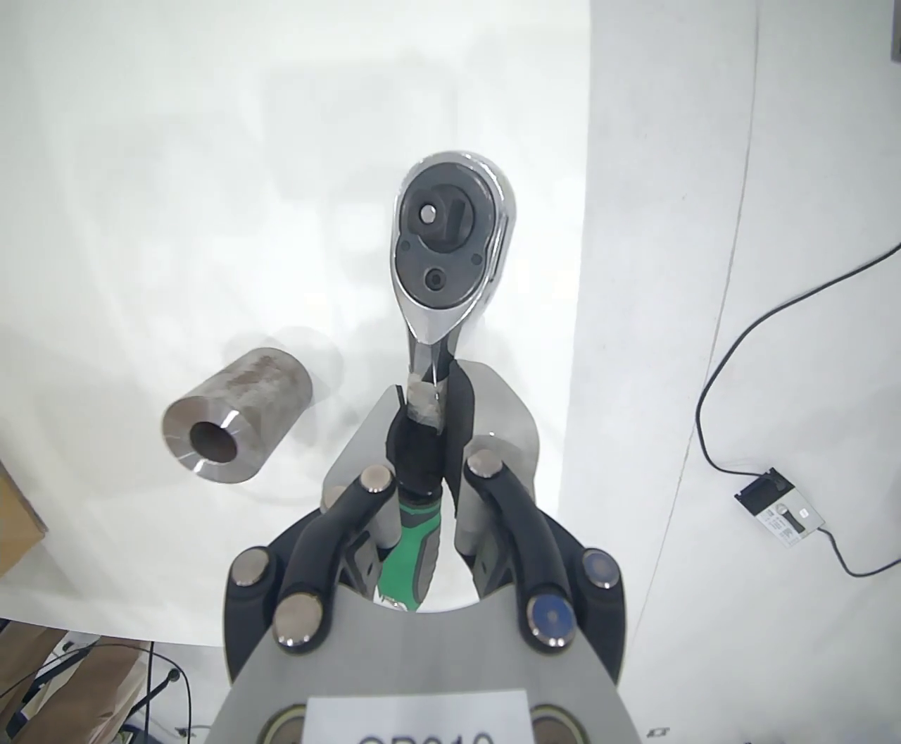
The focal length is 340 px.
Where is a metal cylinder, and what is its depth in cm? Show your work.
Pixel: (236, 423)
Edge pixels: (214, 375), (269, 456)
Size in pixels = √((269 − 214)² + (456 − 375)²) = 98 px
Physical size ≈ 3.6 cm
Depth = focal length × physical size ÷ size in pixels = 340 × 3.6 ÷ 98 = 12.5 cm
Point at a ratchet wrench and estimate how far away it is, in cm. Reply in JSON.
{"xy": [452, 252], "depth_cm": 9.0}
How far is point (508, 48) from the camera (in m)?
0.11
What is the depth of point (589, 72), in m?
0.11
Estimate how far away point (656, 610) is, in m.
1.08
